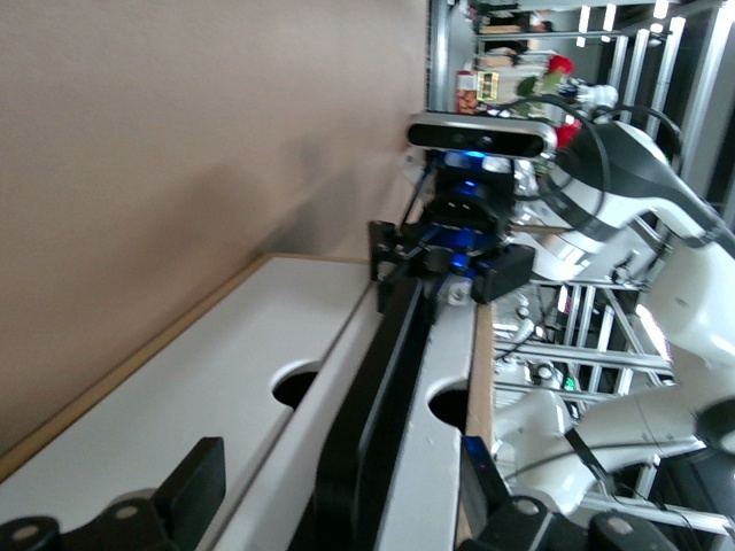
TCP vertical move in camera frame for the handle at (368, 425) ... up
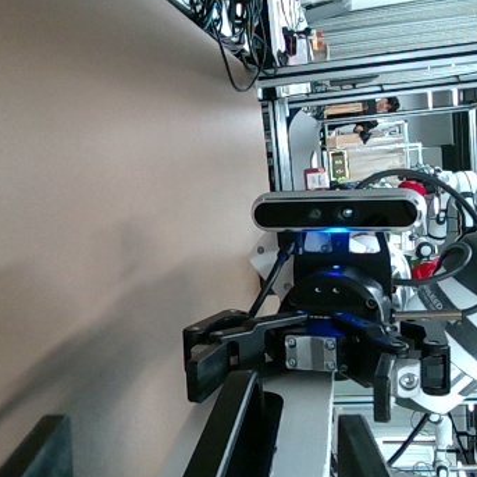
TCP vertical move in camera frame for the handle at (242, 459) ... down
